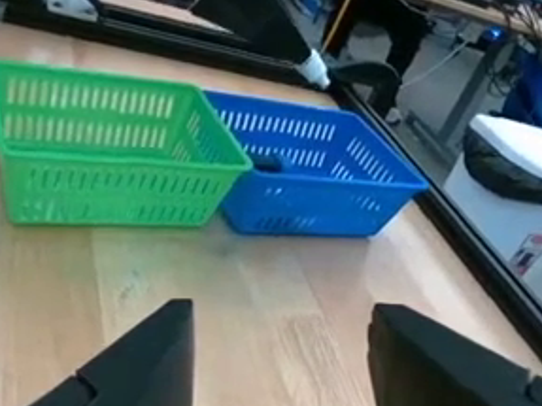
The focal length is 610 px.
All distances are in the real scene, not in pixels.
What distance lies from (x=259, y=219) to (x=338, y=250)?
72mm

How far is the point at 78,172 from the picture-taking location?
32.9 centimetres

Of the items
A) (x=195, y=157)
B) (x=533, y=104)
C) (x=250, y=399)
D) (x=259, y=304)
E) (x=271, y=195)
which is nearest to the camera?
(x=250, y=399)

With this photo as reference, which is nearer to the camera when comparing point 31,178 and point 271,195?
point 31,178

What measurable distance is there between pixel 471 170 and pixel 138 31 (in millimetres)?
1279

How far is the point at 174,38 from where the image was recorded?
2.135 ft

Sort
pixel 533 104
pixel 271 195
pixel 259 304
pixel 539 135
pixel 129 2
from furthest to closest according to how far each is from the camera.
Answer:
pixel 533 104, pixel 539 135, pixel 129 2, pixel 271 195, pixel 259 304

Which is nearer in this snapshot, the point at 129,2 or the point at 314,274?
the point at 314,274

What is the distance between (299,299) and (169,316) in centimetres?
29.6

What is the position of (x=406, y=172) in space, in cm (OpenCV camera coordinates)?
(10.1, -2.2, 47.0)

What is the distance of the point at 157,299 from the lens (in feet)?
1.110

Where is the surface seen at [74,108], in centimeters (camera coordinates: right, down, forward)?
(-13.7, -6.5, 41.3)

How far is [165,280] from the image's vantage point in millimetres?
353

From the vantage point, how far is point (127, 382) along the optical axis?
0.231 ft

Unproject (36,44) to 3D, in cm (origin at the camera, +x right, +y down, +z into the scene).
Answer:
(-22.1, -15.0, 55.9)

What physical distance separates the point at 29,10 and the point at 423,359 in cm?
59.3

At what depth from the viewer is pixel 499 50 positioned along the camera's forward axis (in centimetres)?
293.9

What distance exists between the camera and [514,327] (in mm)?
450

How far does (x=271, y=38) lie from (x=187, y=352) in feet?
1.075

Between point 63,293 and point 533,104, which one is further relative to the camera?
point 533,104

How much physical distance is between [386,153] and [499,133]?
1314 millimetres

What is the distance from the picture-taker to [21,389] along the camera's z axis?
0.842 feet

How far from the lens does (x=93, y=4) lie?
1.998 feet
